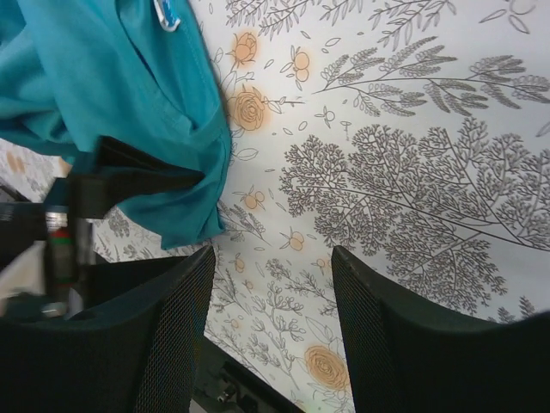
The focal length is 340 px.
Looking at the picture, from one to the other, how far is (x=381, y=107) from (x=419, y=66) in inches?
1.02

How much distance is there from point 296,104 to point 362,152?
5.1cm

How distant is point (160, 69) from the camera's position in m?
0.245

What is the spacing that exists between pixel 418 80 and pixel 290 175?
0.096 meters

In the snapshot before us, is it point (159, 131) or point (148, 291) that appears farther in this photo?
point (159, 131)

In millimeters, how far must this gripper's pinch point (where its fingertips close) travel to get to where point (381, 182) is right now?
83

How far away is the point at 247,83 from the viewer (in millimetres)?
227

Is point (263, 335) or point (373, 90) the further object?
point (263, 335)

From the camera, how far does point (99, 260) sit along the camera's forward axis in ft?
1.522

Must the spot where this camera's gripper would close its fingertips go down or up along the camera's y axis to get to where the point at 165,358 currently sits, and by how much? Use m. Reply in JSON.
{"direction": "down", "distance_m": 0.018}

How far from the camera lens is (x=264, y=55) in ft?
0.698

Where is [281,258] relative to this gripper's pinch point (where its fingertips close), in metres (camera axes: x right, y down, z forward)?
(0.006, 0.017, 0.107)

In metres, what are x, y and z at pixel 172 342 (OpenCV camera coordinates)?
(-0.028, 0.035, 0.090)

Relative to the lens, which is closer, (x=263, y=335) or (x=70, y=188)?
(x=70, y=188)

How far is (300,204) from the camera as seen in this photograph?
230 mm

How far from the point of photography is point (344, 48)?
0.596ft

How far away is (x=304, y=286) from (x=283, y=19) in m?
0.178

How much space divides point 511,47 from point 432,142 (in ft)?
0.161

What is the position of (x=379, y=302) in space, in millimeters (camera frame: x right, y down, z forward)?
(26, 23, 85)

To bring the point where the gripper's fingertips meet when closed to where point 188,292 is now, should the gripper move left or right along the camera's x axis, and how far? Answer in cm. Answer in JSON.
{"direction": "left", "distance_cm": 2.6}

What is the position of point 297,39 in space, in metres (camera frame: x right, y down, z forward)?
(0.013, -0.100, 0.196)

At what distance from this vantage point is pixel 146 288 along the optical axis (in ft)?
0.312

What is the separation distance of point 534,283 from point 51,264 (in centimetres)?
24.2

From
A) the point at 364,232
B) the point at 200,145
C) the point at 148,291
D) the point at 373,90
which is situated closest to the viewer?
the point at 148,291

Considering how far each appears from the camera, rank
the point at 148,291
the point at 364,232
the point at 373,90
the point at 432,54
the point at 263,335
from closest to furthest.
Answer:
the point at 148,291 → the point at 432,54 → the point at 373,90 → the point at 364,232 → the point at 263,335

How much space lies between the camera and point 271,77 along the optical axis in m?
0.214

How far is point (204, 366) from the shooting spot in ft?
1.240
